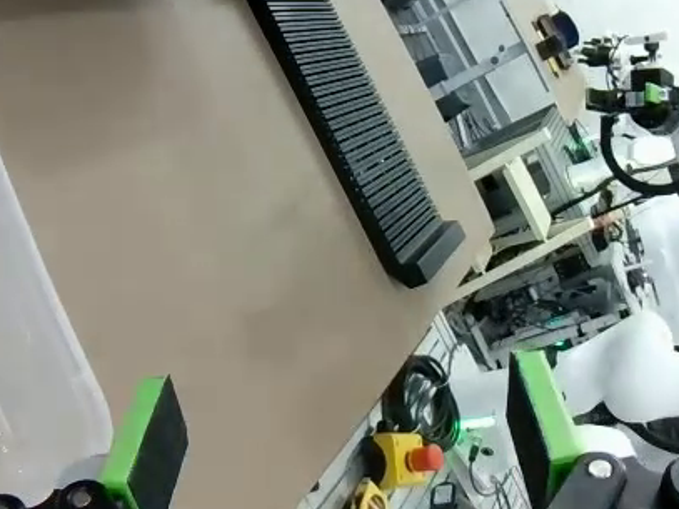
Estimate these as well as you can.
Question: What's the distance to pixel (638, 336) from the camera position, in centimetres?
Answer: That's 87.1cm.

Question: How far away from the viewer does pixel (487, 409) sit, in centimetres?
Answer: The depth is 98.0cm.

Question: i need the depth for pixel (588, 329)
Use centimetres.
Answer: 264.9cm from the camera.

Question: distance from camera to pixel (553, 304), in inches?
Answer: Pixel (553, 304) sits about 117.9in away.

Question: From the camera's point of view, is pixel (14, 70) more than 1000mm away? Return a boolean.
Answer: False

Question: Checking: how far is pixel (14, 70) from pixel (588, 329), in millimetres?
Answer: About 2684mm apart.

